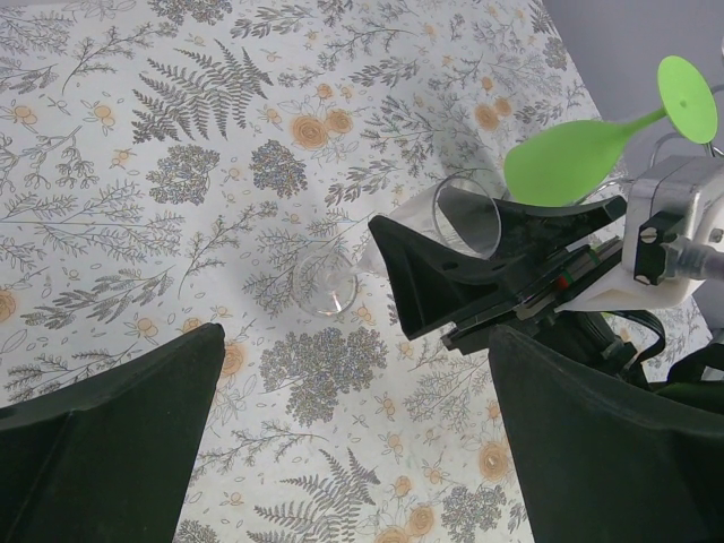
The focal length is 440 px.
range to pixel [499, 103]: 61.3 cm
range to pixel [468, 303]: 22.9 cm
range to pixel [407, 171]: 51.9 cm
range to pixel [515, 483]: 49.2 cm
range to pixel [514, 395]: 12.6 cm
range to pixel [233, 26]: 46.2 cm
